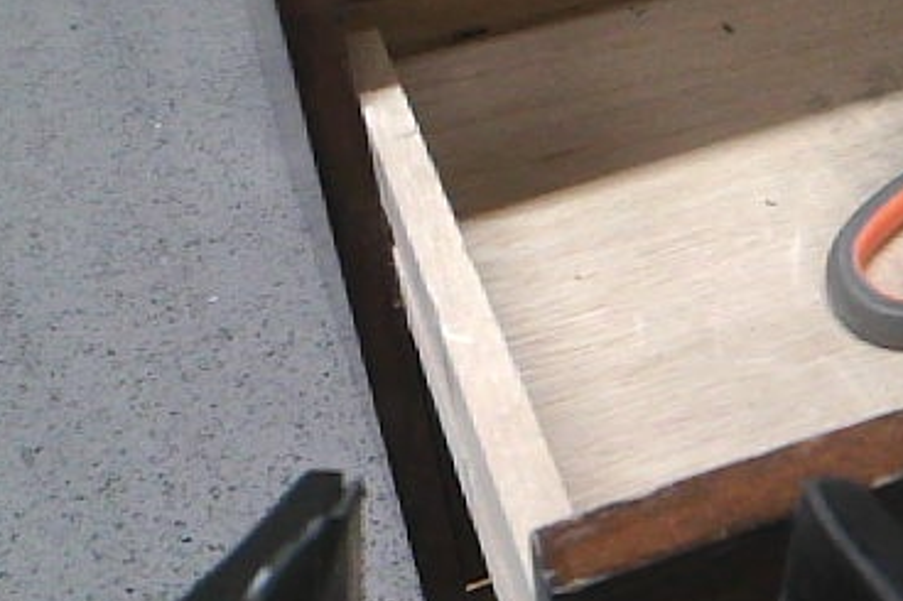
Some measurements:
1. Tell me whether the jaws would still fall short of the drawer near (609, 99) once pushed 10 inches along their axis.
no
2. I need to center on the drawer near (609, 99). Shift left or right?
right
